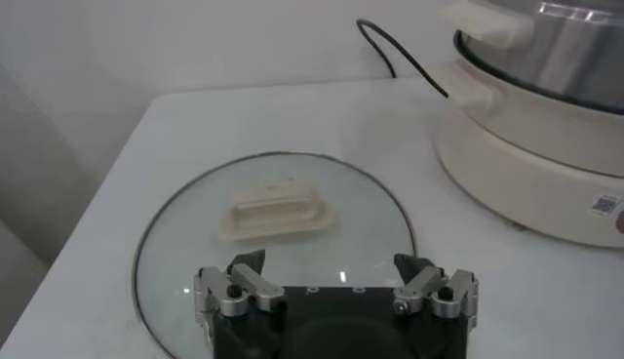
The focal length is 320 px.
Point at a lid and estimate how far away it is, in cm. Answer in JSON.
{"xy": [338, 256], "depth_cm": 32.4}
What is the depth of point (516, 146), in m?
0.316
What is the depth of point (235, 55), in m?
0.569
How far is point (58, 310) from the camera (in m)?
0.290
